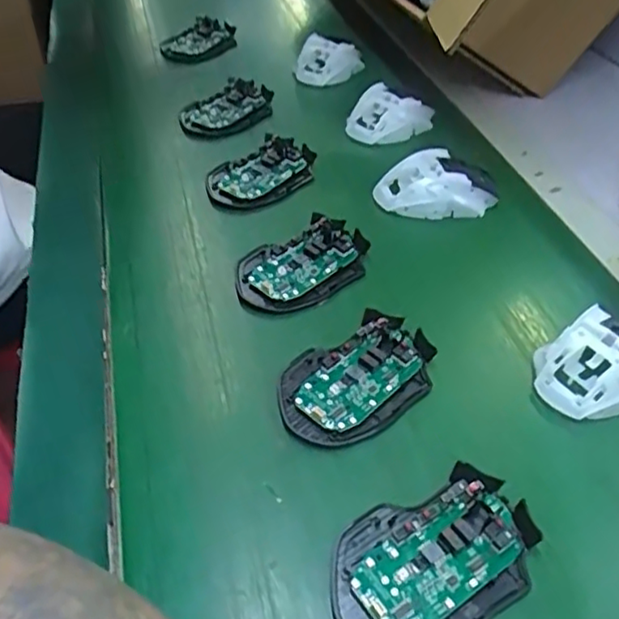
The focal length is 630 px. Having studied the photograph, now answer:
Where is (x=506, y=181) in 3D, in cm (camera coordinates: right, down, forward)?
(19.4, -12.6, 62.0)

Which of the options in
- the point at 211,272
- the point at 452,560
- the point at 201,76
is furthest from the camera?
the point at 201,76

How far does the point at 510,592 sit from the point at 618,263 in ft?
1.060

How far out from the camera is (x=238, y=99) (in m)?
0.696

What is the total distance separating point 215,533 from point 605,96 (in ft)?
2.418

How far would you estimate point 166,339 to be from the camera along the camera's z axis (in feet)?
1.479

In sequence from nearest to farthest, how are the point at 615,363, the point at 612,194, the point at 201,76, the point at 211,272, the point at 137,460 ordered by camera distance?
the point at 137,460 < the point at 615,363 < the point at 211,272 < the point at 612,194 < the point at 201,76

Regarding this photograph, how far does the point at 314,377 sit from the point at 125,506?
5.44 inches

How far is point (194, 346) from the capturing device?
17.37 inches

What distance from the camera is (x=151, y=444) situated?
14.72 inches

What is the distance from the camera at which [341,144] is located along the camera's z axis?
25.87 inches

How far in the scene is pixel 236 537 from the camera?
337mm

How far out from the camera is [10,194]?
742 millimetres

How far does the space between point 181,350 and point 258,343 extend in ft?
0.177

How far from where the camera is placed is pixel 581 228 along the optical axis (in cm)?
56.6

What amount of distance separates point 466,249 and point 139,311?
1.011 feet

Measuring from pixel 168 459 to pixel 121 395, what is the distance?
67 millimetres

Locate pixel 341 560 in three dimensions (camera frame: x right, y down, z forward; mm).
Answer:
(16, 129, 324)

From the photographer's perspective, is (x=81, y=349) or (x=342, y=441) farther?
(x=81, y=349)

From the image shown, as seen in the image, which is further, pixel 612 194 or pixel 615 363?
pixel 612 194

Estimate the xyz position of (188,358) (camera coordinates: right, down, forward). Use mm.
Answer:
(-83, 34, 431)

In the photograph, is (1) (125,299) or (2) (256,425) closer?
(2) (256,425)

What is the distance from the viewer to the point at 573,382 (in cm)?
42.4
